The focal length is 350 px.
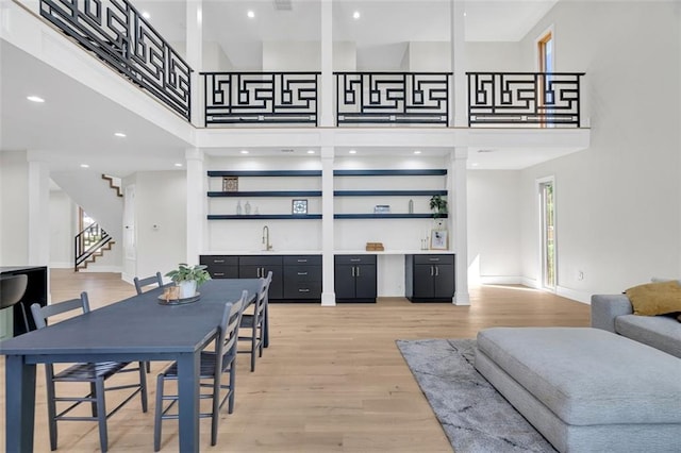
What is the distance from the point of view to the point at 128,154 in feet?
20.1

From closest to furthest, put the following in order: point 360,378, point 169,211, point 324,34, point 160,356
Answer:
1. point 160,356
2. point 360,378
3. point 324,34
4. point 169,211

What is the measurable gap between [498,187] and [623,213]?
2.99 meters

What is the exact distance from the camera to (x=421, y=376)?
293cm

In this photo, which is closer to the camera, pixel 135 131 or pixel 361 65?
pixel 135 131

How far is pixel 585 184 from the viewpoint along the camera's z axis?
5598 millimetres

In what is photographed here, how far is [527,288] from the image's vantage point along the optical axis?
7.02 meters

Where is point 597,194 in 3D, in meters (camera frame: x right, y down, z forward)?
(3.92, -0.50, 5.30)

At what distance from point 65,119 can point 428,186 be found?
5.40m

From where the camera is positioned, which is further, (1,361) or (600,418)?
(1,361)

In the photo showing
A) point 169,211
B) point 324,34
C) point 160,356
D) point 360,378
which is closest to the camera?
point 160,356

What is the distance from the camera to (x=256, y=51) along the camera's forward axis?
7.83 metres

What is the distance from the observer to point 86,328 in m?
1.89

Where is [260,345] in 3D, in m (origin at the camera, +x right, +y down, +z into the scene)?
(-0.82, 1.21, 3.53)

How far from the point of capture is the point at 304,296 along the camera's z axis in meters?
5.88

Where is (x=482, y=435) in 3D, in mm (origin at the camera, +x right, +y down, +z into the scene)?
(863, 1270, 2111)

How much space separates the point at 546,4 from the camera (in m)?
6.50

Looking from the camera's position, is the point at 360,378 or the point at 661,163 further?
the point at 661,163

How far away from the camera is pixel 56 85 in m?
2.98

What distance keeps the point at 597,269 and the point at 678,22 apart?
10.8ft

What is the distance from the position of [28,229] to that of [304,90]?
5.17 metres

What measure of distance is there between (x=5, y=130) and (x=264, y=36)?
186 inches

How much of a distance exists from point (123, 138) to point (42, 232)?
270cm
